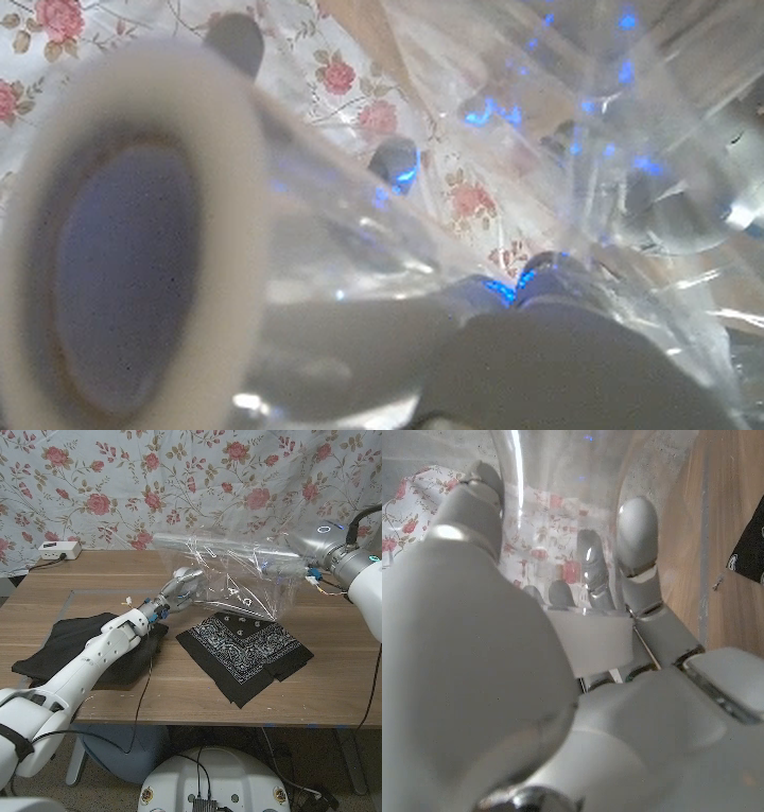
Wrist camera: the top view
Question: The surface at (x=386, y=67) and the surface at (x=369, y=9): which of them is farther from the lens?
Answer: the surface at (x=386, y=67)

Question: The surface at (x=277, y=26) — depth in cm?
Answer: 65.9 cm

Question: distance camera the surface at (x=307, y=89)
Give it in cm.
Answer: 68.9 cm

Question: For this image, determine the depth of the surface at (x=382, y=14). Give it in cm.
Answer: 61.1 cm

